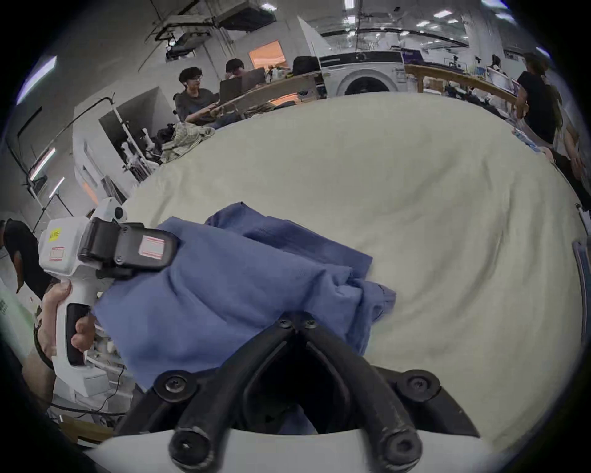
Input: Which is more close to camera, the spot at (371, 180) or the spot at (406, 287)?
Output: the spot at (406, 287)
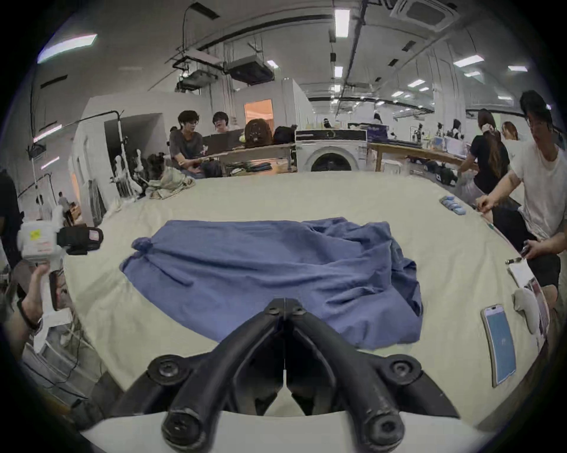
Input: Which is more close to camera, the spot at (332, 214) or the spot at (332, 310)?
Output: the spot at (332, 310)
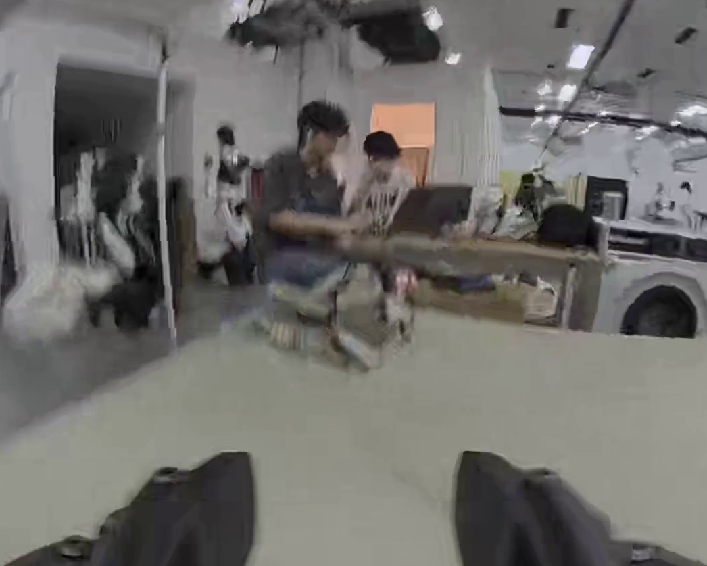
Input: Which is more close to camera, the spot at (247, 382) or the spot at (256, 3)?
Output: the spot at (247, 382)
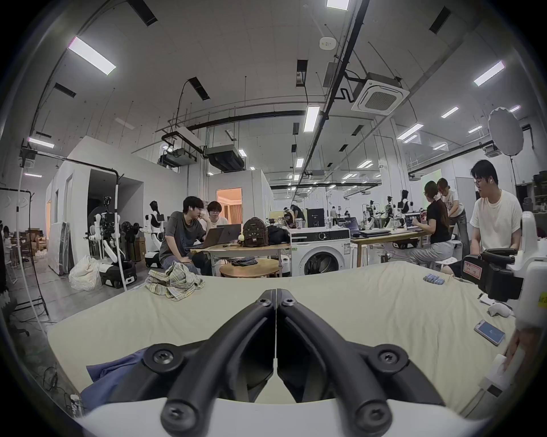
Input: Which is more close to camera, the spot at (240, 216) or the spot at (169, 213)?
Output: the spot at (169, 213)
